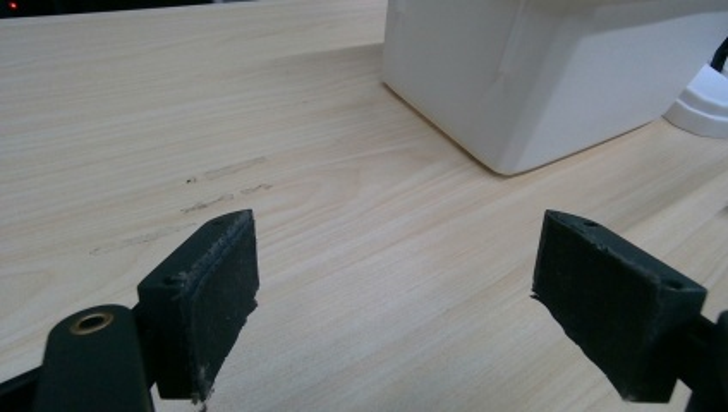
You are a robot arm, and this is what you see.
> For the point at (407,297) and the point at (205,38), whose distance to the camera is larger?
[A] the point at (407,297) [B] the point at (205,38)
[B]
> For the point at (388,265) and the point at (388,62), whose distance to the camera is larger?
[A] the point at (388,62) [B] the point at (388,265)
[A]
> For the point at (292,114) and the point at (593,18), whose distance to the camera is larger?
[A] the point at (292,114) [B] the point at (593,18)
[A]
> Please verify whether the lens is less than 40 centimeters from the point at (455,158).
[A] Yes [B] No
[A]
